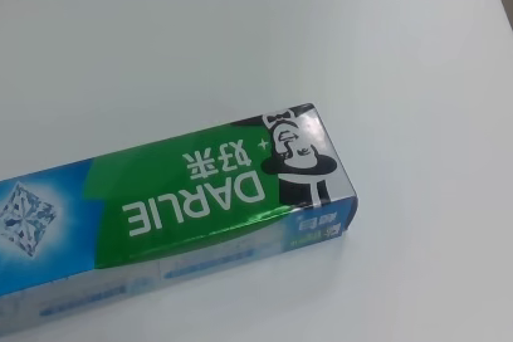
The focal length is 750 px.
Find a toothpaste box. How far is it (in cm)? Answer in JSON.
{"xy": [125, 230], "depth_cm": 31.6}
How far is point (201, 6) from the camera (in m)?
0.461
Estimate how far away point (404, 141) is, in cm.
40.2
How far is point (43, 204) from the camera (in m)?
0.323
